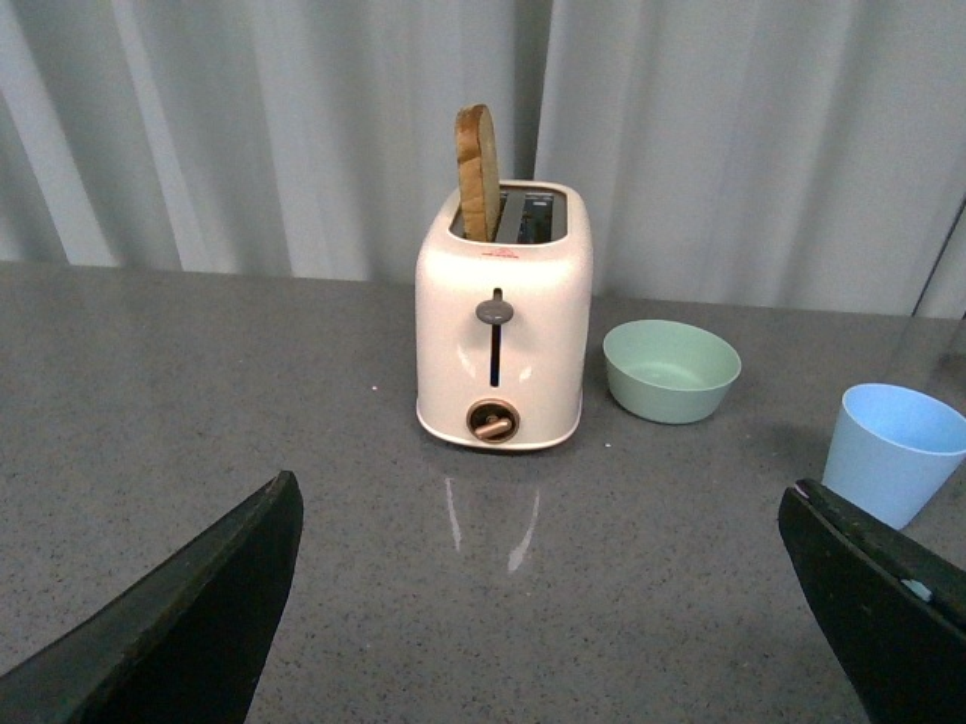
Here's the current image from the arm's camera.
tool tip to the cream toaster:
29 centimeters
